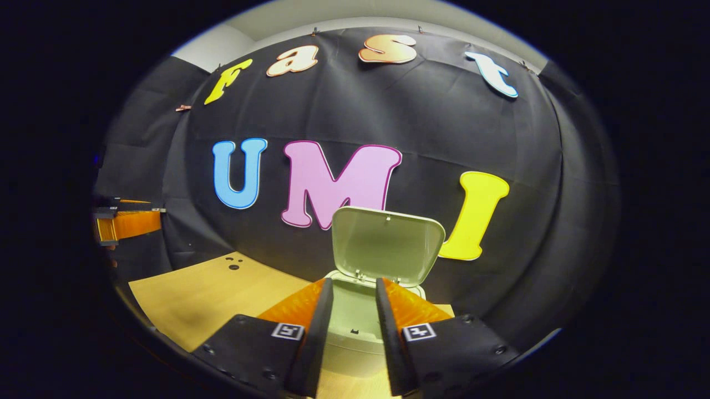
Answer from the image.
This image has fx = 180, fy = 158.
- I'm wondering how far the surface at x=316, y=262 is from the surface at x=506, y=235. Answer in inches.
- 25 inches
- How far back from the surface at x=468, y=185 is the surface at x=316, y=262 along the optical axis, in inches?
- 8 inches
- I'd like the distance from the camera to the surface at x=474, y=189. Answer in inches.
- 15 inches
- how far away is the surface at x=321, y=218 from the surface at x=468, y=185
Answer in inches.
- 16 inches
